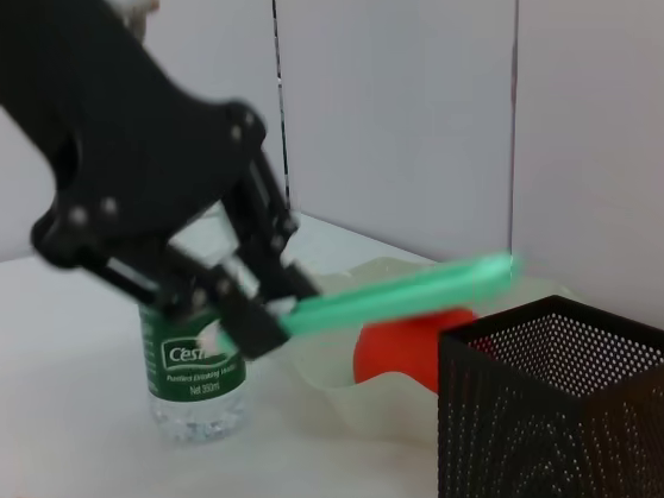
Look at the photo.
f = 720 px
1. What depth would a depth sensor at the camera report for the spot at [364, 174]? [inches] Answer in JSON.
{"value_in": 33.3}
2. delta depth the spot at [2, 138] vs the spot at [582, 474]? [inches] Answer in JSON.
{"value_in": 21.9}
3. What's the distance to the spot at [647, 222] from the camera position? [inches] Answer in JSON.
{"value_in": 21.5}
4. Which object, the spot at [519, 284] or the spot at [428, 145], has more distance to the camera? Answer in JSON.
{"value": "spot at [428, 145]"}
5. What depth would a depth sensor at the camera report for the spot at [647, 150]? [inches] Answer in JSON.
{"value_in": 21.0}
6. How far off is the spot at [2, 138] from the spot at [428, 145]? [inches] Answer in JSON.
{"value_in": 18.5}
